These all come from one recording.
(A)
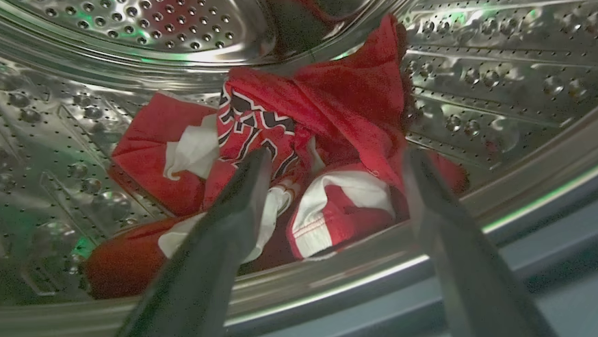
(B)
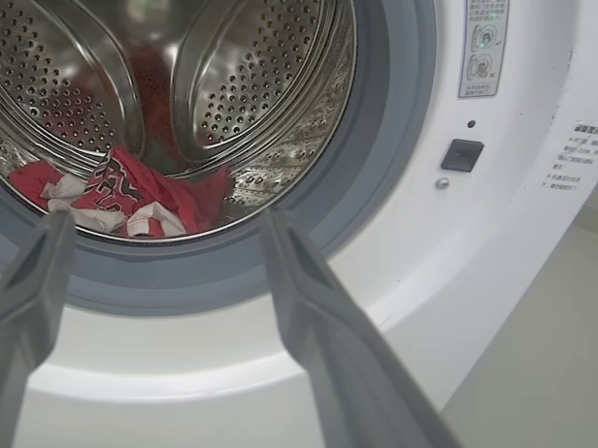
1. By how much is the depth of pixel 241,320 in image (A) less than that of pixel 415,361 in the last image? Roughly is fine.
271 mm
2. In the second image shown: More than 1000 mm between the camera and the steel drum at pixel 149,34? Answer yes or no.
No
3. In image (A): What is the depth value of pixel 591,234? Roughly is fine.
125 mm
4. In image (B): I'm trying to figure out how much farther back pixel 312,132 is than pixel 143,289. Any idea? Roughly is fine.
326 mm
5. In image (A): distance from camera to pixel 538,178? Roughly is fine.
147 mm
